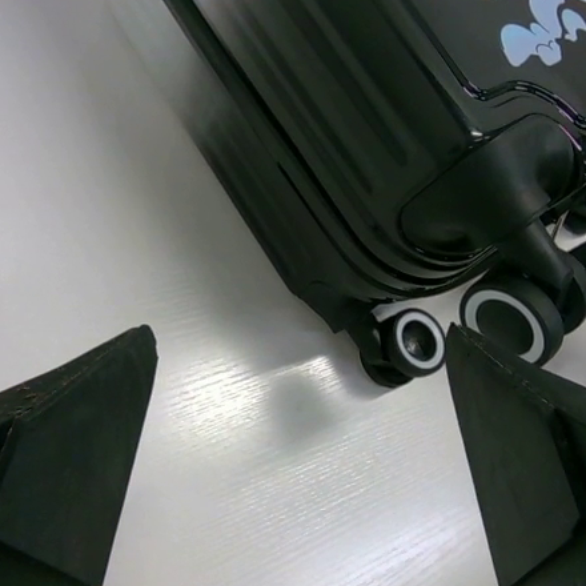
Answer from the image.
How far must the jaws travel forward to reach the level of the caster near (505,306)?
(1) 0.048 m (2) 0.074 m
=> 2
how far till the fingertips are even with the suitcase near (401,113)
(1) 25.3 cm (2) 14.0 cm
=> 2
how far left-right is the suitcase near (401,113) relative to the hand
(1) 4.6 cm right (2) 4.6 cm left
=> 1
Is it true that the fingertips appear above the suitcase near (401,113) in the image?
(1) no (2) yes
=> 1
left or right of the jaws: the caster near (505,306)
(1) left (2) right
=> 2
